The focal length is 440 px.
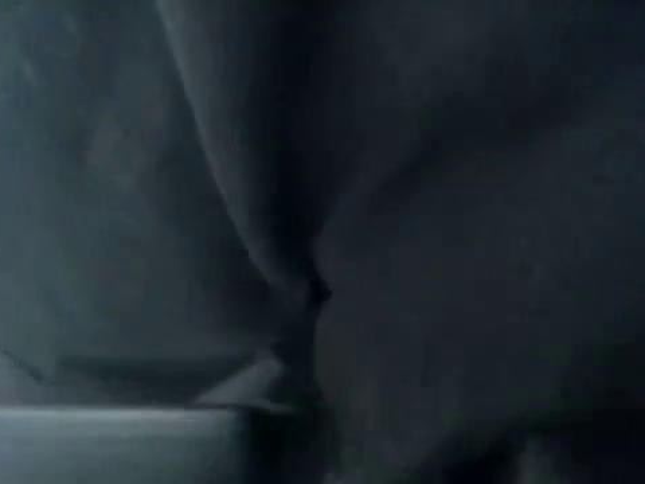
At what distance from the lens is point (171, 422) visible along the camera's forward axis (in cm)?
3.5

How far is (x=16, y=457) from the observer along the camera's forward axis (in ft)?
0.120

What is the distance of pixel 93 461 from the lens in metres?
0.036

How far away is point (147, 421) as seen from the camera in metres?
0.036

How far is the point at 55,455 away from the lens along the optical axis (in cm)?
3.6

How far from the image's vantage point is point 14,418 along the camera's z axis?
36 millimetres

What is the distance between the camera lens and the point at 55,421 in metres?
0.036
